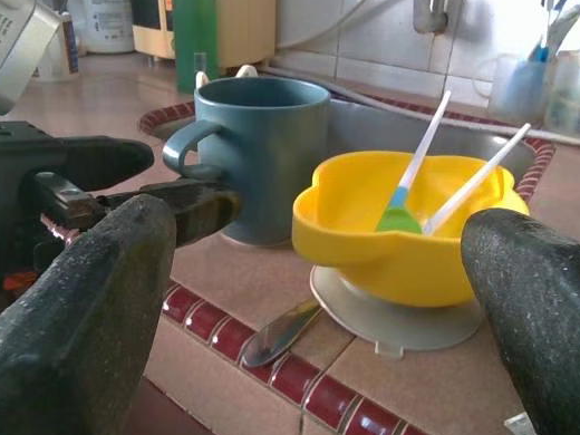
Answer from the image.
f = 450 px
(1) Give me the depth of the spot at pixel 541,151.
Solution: Around 49.0 cm.
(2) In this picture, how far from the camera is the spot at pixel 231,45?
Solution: Around 67.8 cm.
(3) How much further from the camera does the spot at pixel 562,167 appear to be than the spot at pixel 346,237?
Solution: Around 26.4 cm.
